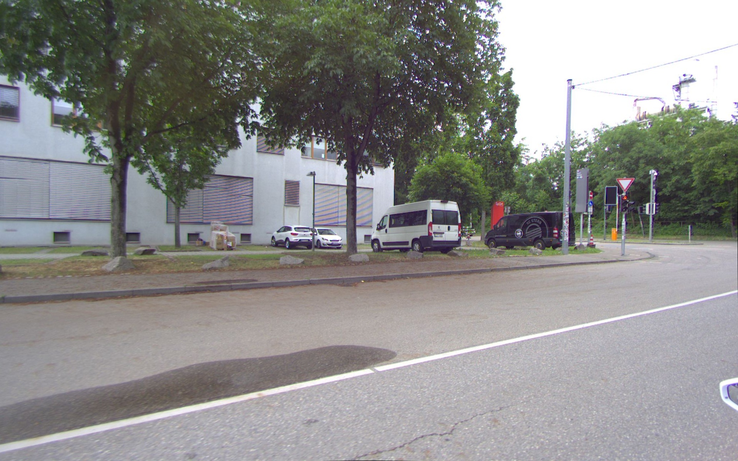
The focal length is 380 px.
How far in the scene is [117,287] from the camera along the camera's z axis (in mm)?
7891

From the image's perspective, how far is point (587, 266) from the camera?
14226 mm

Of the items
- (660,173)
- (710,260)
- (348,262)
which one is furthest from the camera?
(660,173)

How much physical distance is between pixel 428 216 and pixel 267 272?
8959 mm

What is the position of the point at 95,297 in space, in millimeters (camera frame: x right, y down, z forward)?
(-5213, 1157, 7127)

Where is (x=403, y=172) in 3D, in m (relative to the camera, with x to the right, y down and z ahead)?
(3.60, -6.68, 43.23)

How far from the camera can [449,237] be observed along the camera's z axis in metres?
17.9

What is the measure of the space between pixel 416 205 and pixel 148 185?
18442mm

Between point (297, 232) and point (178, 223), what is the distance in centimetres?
834

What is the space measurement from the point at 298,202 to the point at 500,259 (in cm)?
1942

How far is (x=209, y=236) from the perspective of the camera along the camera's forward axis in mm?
23776

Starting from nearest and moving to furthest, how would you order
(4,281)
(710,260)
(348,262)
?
(4,281) < (348,262) < (710,260)

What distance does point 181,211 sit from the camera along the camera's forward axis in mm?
26216

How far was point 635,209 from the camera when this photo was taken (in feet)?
137

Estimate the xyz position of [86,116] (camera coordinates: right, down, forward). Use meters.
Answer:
(-10.30, -4.04, 13.67)

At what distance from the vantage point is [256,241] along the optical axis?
92.2ft

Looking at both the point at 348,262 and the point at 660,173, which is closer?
the point at 348,262

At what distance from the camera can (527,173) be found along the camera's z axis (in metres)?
60.1

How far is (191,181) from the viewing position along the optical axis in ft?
73.9

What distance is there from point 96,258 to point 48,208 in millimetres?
16447

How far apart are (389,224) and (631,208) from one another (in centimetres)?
4637

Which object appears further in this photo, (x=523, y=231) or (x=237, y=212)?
(x=237, y=212)

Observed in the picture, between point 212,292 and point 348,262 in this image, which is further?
point 348,262
